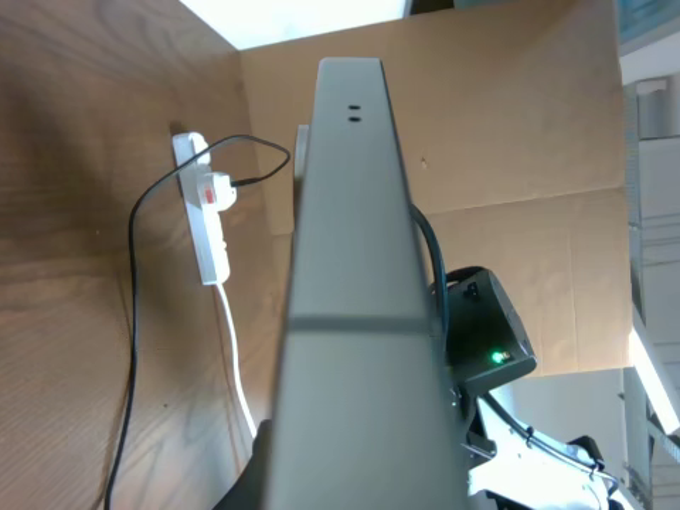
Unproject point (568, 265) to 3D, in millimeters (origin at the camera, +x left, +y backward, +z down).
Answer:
(-511, -1021, 24)

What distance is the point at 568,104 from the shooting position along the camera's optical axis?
945mm

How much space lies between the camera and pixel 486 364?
0.858 feet

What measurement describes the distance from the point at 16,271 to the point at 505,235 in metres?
0.920

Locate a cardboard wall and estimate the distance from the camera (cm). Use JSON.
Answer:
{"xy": [510, 129], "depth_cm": 97.1}

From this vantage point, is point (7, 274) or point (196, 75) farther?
point (196, 75)

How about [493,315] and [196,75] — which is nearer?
[493,315]

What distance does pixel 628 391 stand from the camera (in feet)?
12.071

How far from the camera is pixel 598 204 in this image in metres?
0.985

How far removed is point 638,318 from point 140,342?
3796 mm

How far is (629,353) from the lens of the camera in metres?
1.054

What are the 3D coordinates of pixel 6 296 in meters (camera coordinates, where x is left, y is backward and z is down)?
(0.224, -0.308, 0.028)

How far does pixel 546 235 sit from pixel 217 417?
0.778 meters

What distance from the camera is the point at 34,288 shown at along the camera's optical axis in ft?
1.097

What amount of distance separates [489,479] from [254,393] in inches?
21.15

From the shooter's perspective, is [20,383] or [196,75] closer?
[20,383]

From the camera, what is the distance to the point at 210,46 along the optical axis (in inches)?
32.29

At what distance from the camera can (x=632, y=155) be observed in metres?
3.253
